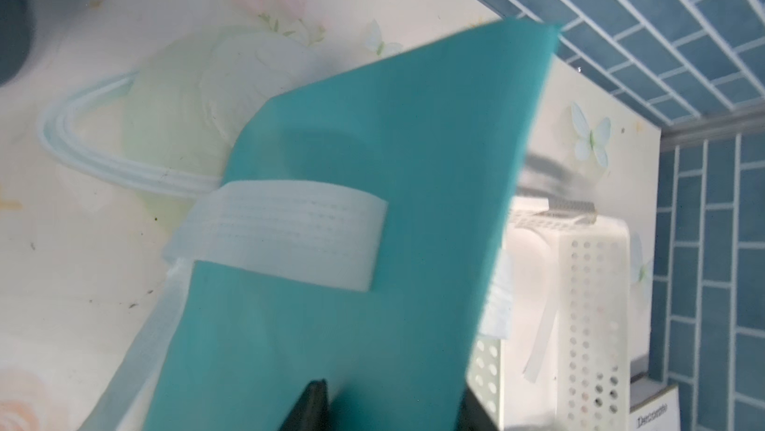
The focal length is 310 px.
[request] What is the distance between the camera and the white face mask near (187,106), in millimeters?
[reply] That's 245 mm.
